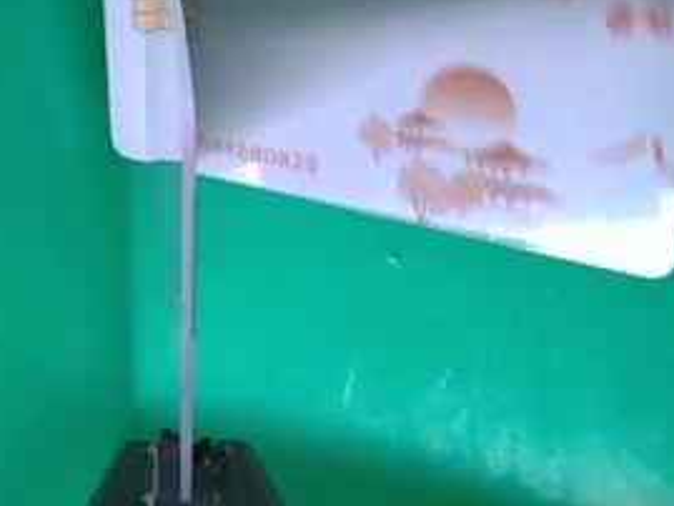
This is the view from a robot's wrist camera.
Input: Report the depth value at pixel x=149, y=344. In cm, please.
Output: Around 18.5 centimetres.
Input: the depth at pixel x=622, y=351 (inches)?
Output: Roughly 6.2 inches.
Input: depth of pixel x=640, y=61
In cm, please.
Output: It's 12.6 centimetres away.
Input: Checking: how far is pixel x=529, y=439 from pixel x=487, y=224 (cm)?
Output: roughly 4.5 centimetres
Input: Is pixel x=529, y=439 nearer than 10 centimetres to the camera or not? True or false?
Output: False
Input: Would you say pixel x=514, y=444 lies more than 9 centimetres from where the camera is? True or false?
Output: True
